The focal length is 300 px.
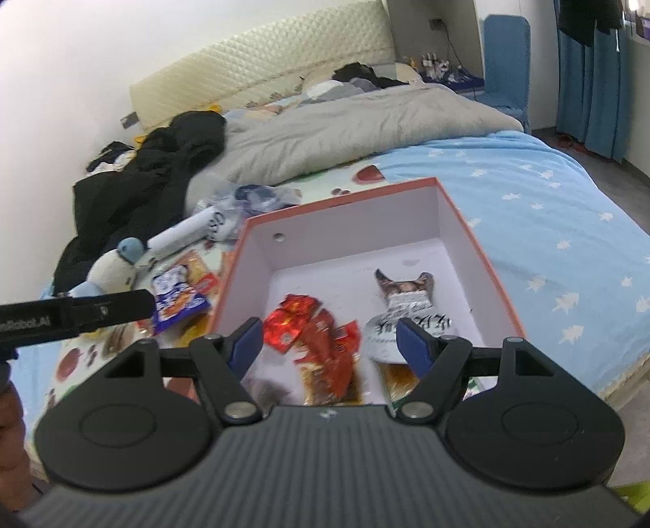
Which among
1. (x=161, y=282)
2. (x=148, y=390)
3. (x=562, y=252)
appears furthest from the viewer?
(x=161, y=282)

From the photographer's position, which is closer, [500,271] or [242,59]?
[500,271]

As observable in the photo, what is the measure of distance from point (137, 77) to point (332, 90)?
5.053 feet

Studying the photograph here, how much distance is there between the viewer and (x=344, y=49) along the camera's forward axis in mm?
1624

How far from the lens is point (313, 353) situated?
0.376m

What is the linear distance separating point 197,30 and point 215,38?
15.2 centimetres

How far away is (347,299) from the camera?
0.443 m

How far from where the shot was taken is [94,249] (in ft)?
2.350

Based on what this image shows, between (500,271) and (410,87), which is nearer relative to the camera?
(500,271)

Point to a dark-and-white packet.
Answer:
(406, 313)

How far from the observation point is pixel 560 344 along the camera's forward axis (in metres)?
0.281

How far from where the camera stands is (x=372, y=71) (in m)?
1.416

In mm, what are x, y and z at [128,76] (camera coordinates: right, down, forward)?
(-1450, -1269, 1531)

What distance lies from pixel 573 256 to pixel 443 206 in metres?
0.244

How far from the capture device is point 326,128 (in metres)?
0.861

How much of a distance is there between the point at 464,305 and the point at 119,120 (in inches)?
97.67

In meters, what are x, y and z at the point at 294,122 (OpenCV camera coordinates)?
(-0.118, -0.433, 0.935)

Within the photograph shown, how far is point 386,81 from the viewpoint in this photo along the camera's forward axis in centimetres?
128.1
